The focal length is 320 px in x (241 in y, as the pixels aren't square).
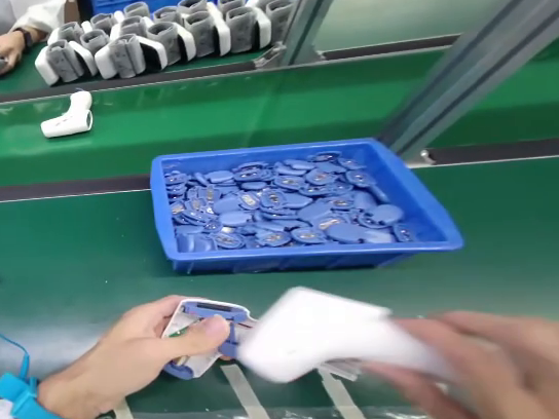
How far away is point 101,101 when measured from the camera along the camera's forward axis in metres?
0.66

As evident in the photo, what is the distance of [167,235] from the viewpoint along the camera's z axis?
31.4cm

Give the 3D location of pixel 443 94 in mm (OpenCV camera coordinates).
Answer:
(132, -142, 441)

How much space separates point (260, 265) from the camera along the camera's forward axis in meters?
0.38

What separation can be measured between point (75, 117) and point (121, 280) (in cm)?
38.4

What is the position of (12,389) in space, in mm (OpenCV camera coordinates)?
(-165, 172, 163)

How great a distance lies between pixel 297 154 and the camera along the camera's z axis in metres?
0.46

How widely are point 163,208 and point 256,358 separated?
0.637ft

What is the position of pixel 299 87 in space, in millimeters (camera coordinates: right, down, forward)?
(30, -305, 745)

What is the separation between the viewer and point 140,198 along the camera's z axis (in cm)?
40.8

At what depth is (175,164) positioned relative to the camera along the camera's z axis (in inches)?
16.06

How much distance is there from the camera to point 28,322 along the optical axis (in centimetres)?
26.8

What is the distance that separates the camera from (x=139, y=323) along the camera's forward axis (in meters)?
0.23

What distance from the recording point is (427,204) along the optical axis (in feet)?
1.37
